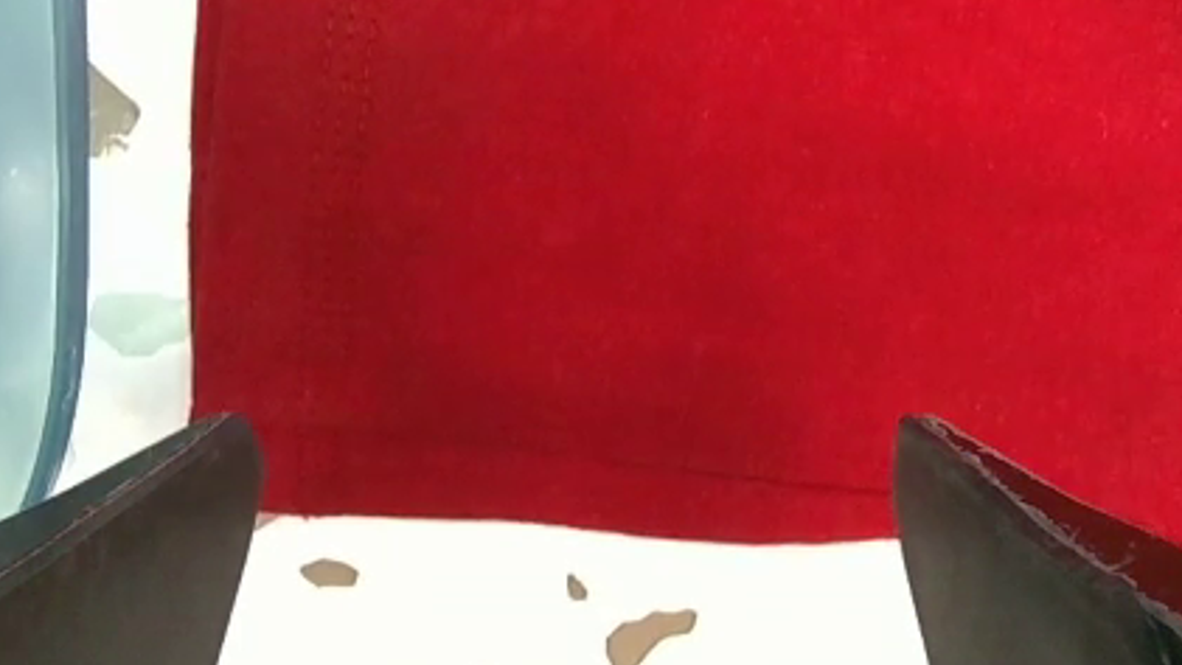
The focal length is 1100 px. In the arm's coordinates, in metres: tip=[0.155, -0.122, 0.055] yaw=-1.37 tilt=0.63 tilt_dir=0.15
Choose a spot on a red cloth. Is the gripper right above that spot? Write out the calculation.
Red cloth: pixel (784, 18)
Going straight down, the gripper lands at: (569, 348)
Offset right in the picture ≈ 0.035 m
Offset up in the picture ≈ 0.057 m
Picture right, in the arm's axes = (cos(yaw), sin(yaw)) = (cos(-1.37), sin(-1.37)) = (0.199, -0.980)
Picture up, in the arm's axes = (-sin(yaw), cos(yaw)) = (0.980, 0.199)
Move = offset right × picture right + offset up × picture up = 0.035 × (0.199, -0.980) + 0.057 × (0.980, 0.199) = (0.063, -0.023) m
New position = tip + move = (0.155, -0.122) + (0.063, -0.023) = (0.218, -0.145) m
Distance to move = √(0.063² + (-0.023)²) = 0.067 m
Lined up (within 0.02 m)? 0.067 ≥ 0.02, so no
